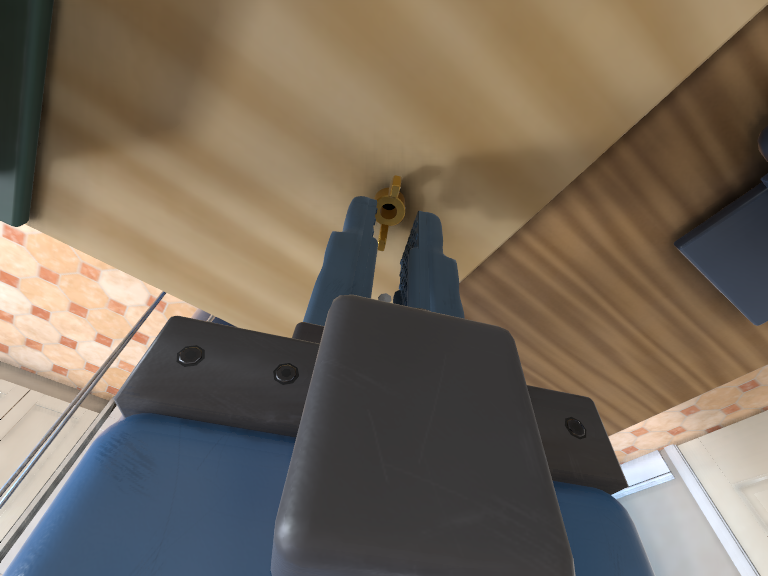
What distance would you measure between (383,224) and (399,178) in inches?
1.08

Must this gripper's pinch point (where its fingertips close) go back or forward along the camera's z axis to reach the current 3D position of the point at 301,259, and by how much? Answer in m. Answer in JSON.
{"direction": "forward", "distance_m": 0.057}

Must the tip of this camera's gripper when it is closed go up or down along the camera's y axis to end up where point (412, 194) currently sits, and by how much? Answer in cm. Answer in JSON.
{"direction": "up", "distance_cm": 2.4}

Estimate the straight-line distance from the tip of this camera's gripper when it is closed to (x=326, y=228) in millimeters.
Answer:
56

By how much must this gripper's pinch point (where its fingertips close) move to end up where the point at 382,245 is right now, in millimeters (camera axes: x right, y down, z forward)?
(-3, 3, 25)

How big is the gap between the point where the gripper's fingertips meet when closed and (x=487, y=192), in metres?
0.06

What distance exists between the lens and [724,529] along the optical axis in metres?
1.57

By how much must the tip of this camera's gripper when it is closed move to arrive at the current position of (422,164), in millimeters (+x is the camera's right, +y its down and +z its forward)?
(16, -37, 19)

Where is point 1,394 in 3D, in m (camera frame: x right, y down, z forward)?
(-1.704, 0.474, 1.574)

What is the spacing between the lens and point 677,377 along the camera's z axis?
0.947 ft

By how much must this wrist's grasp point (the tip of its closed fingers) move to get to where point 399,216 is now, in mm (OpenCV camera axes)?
(5, -12, 25)

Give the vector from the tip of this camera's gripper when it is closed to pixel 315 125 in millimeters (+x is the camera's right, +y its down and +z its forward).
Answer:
(-35, -52, 10)

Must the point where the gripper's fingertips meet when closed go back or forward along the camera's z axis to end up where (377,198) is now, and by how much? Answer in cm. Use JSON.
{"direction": "forward", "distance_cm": 2.1}

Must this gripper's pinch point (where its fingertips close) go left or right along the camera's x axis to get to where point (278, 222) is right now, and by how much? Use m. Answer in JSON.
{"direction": "left", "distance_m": 0.062}

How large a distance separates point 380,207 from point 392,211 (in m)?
0.01

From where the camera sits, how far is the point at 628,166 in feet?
0.62

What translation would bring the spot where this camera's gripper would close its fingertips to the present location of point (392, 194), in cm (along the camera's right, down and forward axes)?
(0.1, -1.9, 0.8)

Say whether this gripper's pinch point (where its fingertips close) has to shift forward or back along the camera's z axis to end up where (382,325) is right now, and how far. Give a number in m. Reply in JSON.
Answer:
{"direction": "back", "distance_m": 0.103}

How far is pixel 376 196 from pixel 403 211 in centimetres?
1.6

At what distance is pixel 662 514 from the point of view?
5.825 ft
